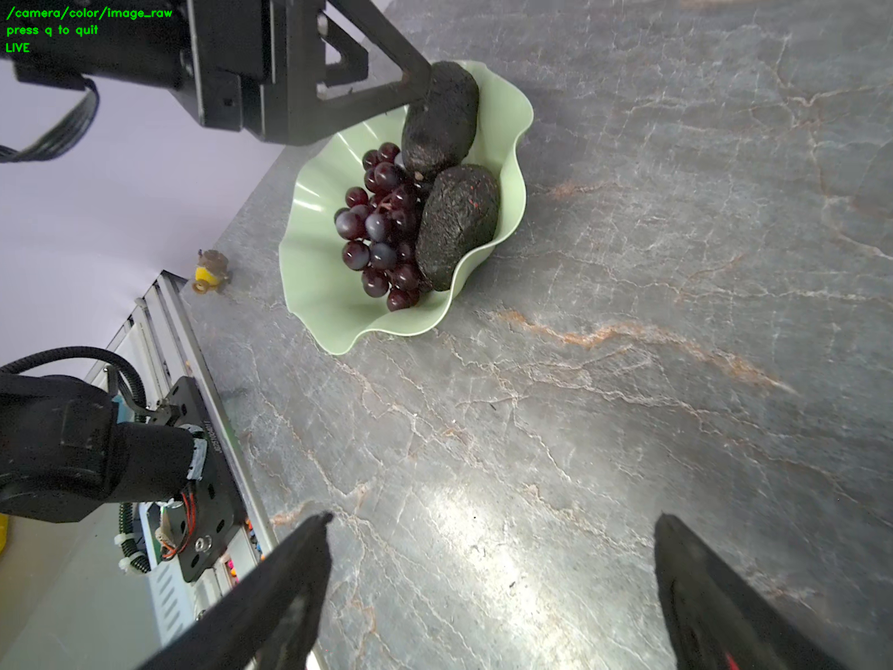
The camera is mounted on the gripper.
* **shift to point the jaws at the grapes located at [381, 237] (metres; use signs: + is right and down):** -0.073, -0.018
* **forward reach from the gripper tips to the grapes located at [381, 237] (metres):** 0.202
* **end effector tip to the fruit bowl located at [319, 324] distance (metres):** 0.222
